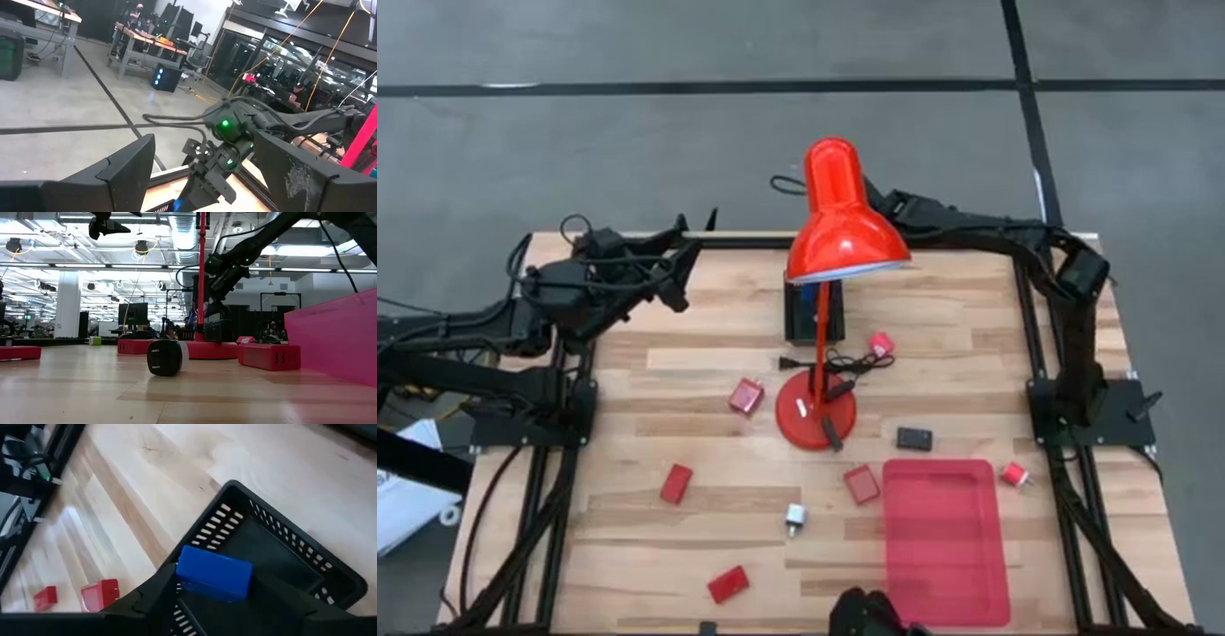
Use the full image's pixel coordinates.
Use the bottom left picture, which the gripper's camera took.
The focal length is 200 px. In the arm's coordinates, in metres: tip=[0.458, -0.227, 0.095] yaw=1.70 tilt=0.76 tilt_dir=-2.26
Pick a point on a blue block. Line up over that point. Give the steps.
Blue block: pixel (214, 572)
Where the gripper would land: (212, 572)
Error right in the image ≈ 0.010 m
Error up in the image ≈ 0.000 m
Image right, in the arm's axes = (cos(yaw), sin(yaw)) = (cos(1.70), sin(1.70)) = (-0.129, 0.992)
Image up, in the arm's axes = (-sin(yaw), cos(yaw)) = (-0.992, -0.129)
Move = error right × image right + error up × image up = 0.010 × (-0.129, 0.992) + 0.000 × (-0.992, -0.129) = (-0.001, 0.010) m
New position = tip + move = (0.458, -0.227) + (-0.001, 0.010) = (0.457, -0.217) m
Distance to move = √((-0.001)² + 0.010²) = 0.010 m
Lined up before moving (within 0.02 m)? 0.010 < 0.02, so yes
